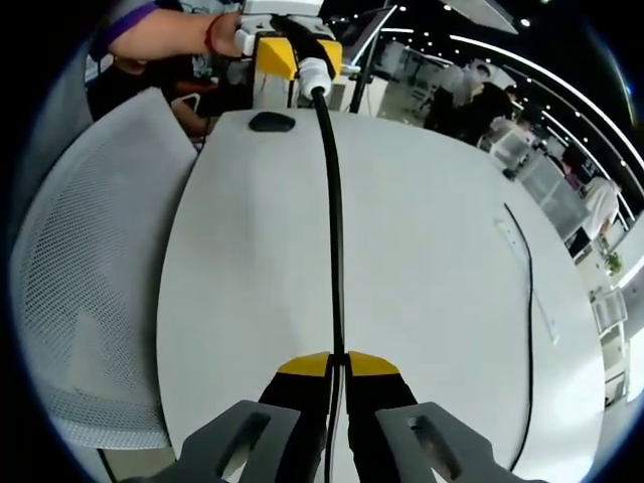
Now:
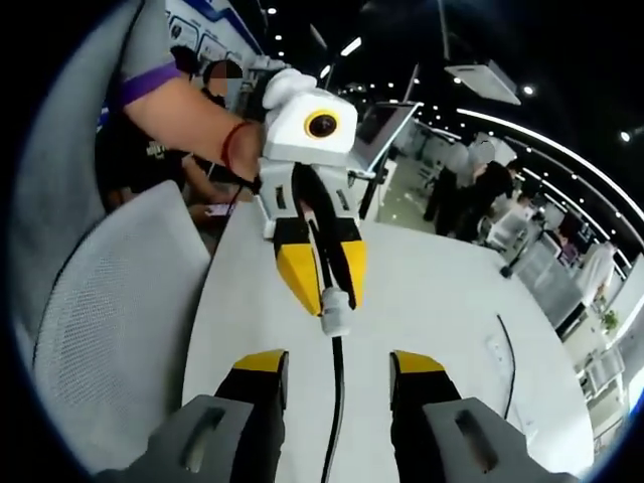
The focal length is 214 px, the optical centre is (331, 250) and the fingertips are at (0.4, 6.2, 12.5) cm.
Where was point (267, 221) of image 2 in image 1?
[247, 37]
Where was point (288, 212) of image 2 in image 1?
[266, 29]
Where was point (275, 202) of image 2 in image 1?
[254, 27]
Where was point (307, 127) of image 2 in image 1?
out of view
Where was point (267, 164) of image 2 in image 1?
[247, 17]
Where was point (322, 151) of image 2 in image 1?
[296, 3]
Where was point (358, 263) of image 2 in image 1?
[334, 49]
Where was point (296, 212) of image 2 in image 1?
[273, 29]
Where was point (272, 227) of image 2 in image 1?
[252, 39]
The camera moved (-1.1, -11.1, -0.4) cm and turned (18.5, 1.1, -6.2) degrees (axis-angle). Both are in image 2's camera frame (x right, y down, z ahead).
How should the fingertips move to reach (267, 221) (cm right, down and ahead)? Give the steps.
Same point in image 1: (247, 37)
Lens distortion: too large to triangulate
Estimated depth ≈ 14.6 cm
Right of the camera ≈ -4.6 cm
Down from the camera ≈ -2.1 cm
Offset = (right, down, depth) - fingertips = (-4.6, -2.1, 14.6) - (0.4, 6.2, 12.5) = (-5.0, -8.3, 2.1) cm
Would the fingertips close on that exact spot? no
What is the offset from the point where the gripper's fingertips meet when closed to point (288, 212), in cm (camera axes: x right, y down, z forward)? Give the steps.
Same point in image 1: (266, 29)
Lens distortion: too large to triangulate
Estimated depth ≈ 15.0 cm
Right of the camera = (x - centre x) × depth / focal length = (288 - 331) × 15.0 / 214 = -3.0 cm
Down from the camera = (y - centre y) × depth / focal length = (212 - 250) × 15.0 / 214 = -2.7 cm
Offset = (right, down, depth) - fingertips = (-3.0, -2.7, 15.0) - (0.4, 6.2, 12.5) = (-3.4, -8.9, 2.5) cm
Would the fingertips close on that exact spot? no
